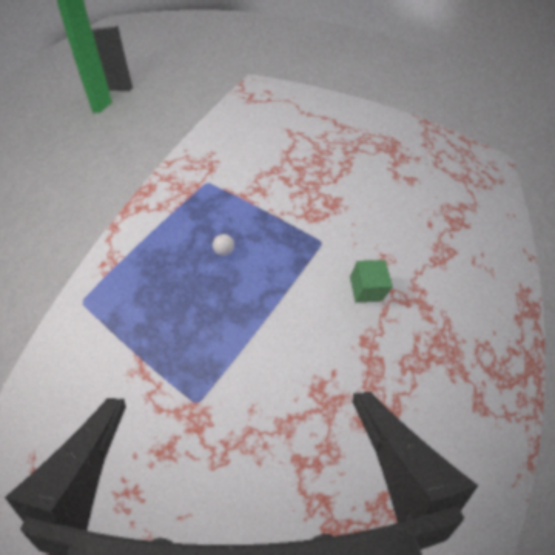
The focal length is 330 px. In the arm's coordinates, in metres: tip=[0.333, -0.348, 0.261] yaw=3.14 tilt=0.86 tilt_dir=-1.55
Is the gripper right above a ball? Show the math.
Ball: at (224, 245)
Spot straight below the gripper: (246, 436)
Gap right in the image ≈ -0.018 m
Gap up in the image ≈ 0.218 m
Image right, in the arm's axes = (cos(yaw), sin(yaw)) = (cos(3.14), sin(3.14)) = (-1.000, 0.002)
Image up, in the arm's axes = (-sin(yaw), cos(yaw)) = (-0.002, -1.000)
Move = gap right · image right + gap up · image up = -0.018 · (-1.000, 0.002) + 0.218 · (-0.002, -1.000) = (0.018, -0.218) m
Target = tip + move = (0.333, -0.348) + (0.018, -0.218) = (0.351, -0.566) m
Length of the move = √(0.018² + (-0.218)²) = 0.219 m
Lined up (within 0.02 m)? 0.219 ≥ 0.02, so no
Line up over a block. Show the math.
Block: at (370, 281)
Spot straight below the gripper: (246, 436)
Gap right in the image ≈ 0.147 m
Gap up in the image ≈ 0.152 m
Image right, in the arm's axes = (cos(yaw), sin(yaw)) = (cos(3.14), sin(3.14)) = (-1.000, 0.002)
Image up, in the arm's axes = (-sin(yaw), cos(yaw)) = (-0.002, -1.000)
Move = gap right · image right + gap up · image up = 0.147 · (-1.000, 0.002) + 0.152 · (-0.002, -1.000) = (-0.147, -0.152) m
Target = tip + move = (0.333, -0.348) + (-0.147, -0.152) = (0.186, -0.500) m
Length of the move = √((-0.147)² + (-0.152)²) = 0.211 m
Lined up before the move (within 0.02 m)? 0.211 ≥ 0.02, so no
